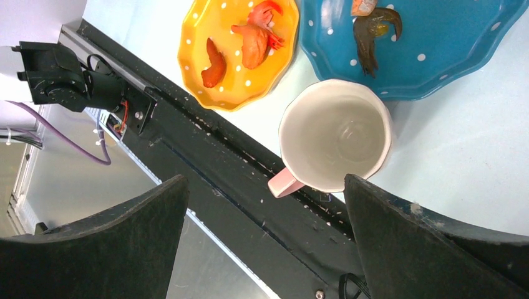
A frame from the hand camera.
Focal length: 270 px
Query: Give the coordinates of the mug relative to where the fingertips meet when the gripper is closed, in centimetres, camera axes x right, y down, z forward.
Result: (7.0, -4.2, 12.4)
